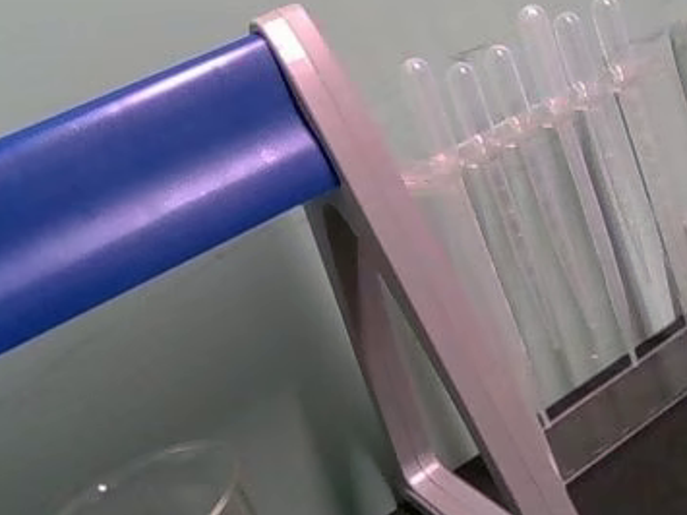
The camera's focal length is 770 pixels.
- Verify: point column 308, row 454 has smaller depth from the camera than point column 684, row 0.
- yes
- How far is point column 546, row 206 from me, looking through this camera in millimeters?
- ~519 millimetres
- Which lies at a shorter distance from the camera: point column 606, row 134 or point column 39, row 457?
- point column 39, row 457
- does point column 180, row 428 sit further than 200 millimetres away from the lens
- yes
